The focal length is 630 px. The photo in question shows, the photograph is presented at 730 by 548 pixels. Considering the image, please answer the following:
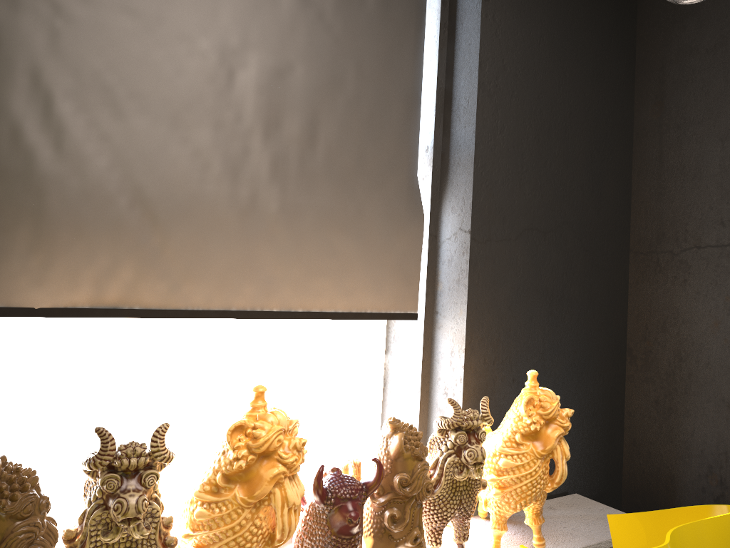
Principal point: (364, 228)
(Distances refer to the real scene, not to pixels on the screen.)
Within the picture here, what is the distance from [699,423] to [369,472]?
1.53 meters

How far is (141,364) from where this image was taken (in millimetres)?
2378

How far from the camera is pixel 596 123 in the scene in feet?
10.2

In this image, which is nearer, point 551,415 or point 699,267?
point 551,415

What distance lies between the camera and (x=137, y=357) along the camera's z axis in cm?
238

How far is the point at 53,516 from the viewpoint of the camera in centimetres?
220

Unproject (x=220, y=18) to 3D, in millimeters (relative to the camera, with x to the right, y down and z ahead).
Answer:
(-525, -763, 2291)

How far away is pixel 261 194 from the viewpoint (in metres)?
2.35

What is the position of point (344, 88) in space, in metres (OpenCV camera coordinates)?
(-0.08, -0.57, 2.58)

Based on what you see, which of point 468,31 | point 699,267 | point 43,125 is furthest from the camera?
point 699,267

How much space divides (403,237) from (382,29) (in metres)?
0.89

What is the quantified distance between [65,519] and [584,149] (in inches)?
106

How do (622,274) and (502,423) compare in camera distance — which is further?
(622,274)

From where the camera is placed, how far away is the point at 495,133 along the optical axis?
274cm

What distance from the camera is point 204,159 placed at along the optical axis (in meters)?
2.24

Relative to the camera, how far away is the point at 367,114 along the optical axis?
8.65 ft

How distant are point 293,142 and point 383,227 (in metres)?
0.53

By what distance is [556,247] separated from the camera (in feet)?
9.64

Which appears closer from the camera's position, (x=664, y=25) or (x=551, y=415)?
(x=551, y=415)

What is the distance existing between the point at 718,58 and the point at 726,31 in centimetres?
12

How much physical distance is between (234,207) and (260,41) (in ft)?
2.11

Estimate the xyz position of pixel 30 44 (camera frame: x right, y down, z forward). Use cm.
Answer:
(-102, -56, 193)

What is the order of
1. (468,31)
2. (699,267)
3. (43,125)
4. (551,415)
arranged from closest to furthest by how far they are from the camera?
(43,125) < (551,415) < (468,31) < (699,267)
